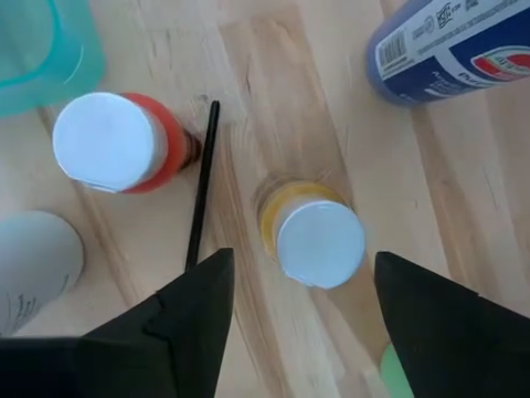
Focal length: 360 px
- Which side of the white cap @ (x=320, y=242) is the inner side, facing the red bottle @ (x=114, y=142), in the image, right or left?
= left
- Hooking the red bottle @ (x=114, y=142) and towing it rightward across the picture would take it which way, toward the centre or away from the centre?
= toward the centre
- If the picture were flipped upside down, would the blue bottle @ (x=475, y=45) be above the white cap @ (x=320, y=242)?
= no
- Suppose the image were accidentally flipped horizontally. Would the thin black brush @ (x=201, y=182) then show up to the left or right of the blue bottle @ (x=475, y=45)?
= right
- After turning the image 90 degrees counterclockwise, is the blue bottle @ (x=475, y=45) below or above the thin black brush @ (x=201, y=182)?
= above
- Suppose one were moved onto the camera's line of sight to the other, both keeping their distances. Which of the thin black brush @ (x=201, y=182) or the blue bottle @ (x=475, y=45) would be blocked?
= the thin black brush
